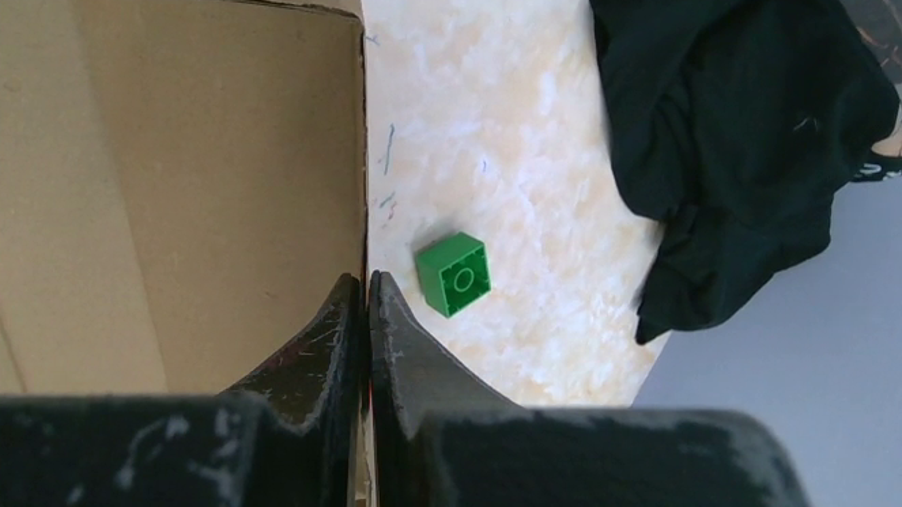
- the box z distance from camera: 20.1 centimetres
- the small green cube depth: 29.8 centimetres
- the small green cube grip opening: 3.8 centimetres
